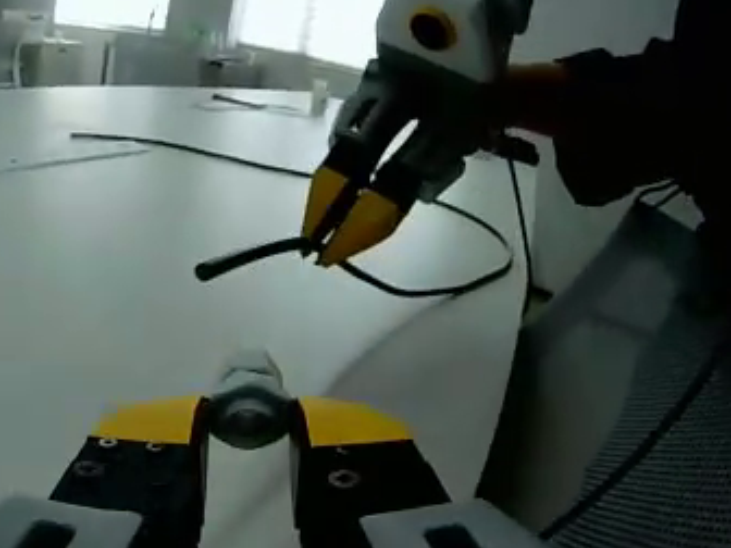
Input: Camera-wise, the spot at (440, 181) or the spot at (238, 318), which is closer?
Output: The spot at (440, 181).
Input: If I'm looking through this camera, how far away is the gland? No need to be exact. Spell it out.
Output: Twelve centimetres.
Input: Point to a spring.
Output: Not visible.
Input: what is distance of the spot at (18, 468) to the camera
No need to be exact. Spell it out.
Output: Sixteen centimetres.
